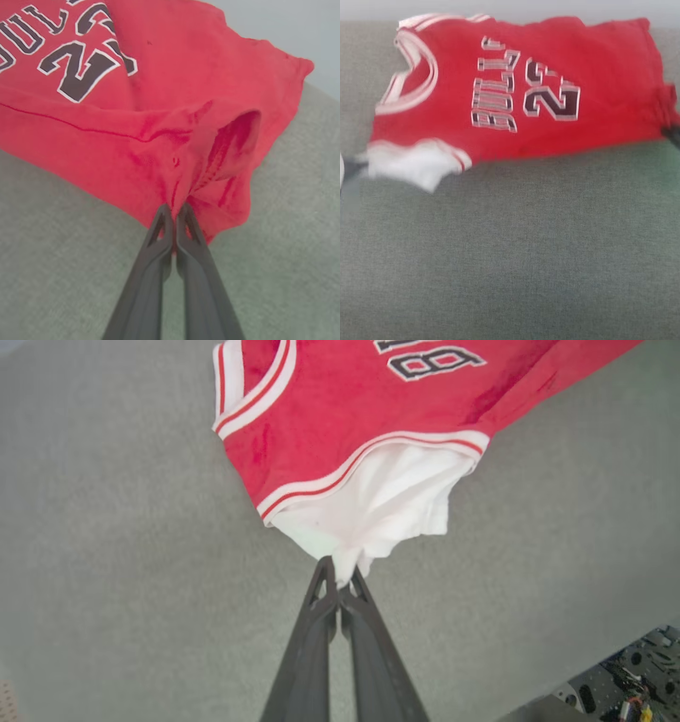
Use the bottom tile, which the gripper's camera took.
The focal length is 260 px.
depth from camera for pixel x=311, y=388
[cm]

Close to 18.9 cm.

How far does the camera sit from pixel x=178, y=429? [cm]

Around 22.9 cm.

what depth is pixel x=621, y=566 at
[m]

I'd estimate 0.251 m.

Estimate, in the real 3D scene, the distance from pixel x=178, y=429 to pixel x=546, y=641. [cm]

39.7 cm or so.

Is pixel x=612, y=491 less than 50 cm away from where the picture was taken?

Yes.

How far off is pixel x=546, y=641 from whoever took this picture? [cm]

24.2 cm or so.

